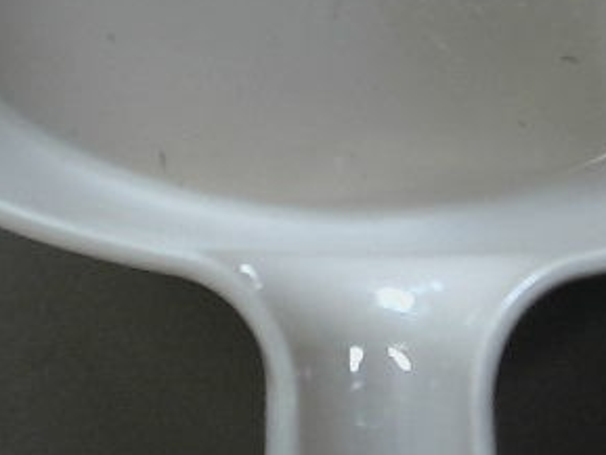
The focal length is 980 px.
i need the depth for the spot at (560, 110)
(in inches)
approximately 8 in

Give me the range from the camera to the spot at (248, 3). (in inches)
approximately 8 in

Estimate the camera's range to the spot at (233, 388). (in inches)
approximately 8 in

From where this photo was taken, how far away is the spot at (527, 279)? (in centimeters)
approximately 14 cm

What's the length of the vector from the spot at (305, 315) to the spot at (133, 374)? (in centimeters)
approximately 9 cm

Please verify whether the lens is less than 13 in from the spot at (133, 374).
yep

